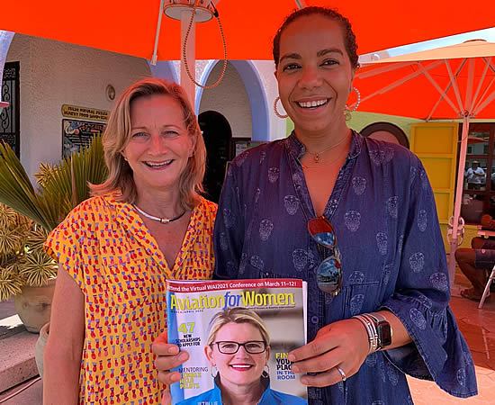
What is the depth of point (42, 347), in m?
2.449
